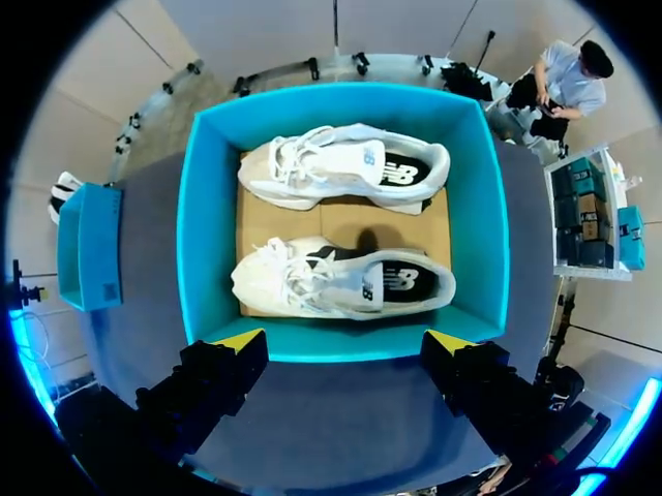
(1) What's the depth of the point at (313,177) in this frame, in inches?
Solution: 8.8 in.
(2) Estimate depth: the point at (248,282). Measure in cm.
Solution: 26.2 cm.
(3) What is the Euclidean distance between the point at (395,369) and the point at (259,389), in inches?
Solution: 10.1 in.
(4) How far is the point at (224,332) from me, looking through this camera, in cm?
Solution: 24.9 cm.
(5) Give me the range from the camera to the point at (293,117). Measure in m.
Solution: 0.245 m.
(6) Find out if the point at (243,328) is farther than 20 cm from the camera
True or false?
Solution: True.
